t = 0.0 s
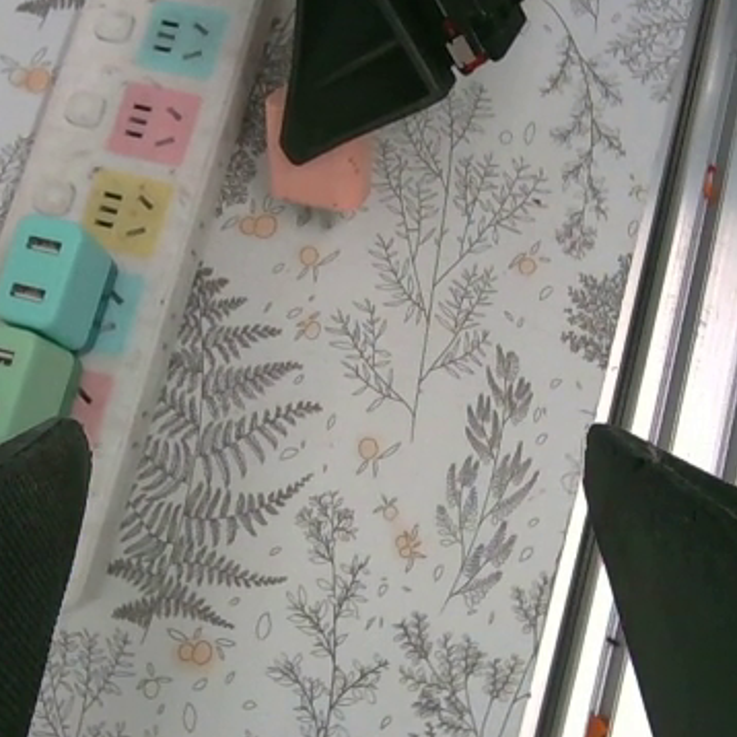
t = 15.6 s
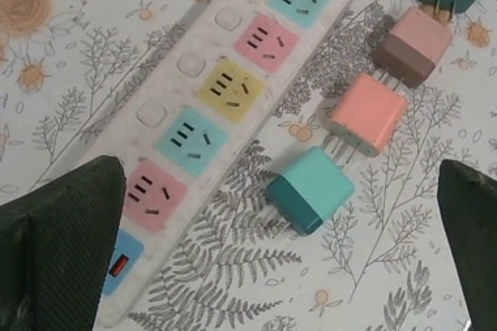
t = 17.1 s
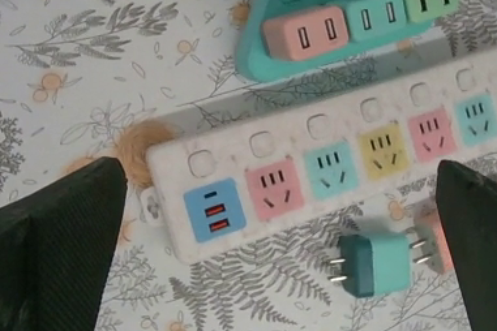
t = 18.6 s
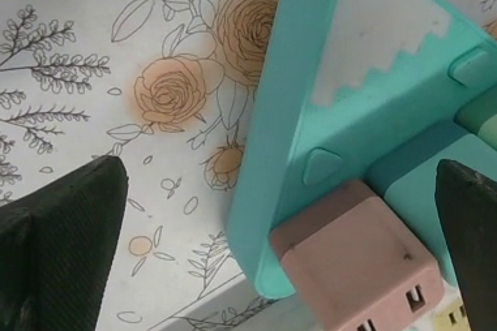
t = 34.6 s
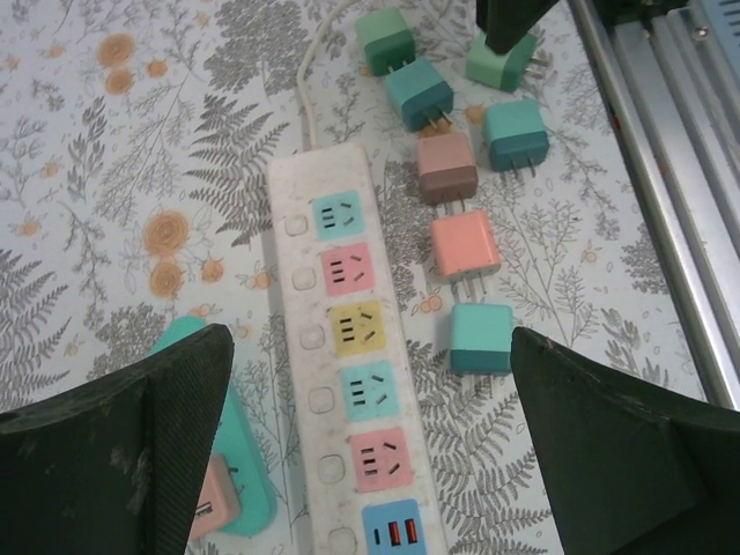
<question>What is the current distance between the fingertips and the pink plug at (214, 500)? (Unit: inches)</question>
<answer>approximately 6.1 inches</answer>
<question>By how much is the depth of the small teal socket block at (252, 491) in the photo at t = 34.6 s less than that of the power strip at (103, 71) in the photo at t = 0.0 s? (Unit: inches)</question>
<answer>2.8 inches</answer>
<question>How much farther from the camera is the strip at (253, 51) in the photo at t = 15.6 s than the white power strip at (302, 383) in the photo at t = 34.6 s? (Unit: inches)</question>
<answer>1.9 inches</answer>
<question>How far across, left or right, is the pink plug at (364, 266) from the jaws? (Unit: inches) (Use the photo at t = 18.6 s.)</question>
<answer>1.1 inches right</answer>
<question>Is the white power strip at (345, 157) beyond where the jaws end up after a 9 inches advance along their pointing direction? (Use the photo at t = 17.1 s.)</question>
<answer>no</answer>
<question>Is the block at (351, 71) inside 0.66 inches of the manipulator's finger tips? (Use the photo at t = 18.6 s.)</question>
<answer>no</answer>
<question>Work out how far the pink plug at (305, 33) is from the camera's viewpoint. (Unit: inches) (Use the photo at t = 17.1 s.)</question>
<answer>approximately 11.8 inches</answer>
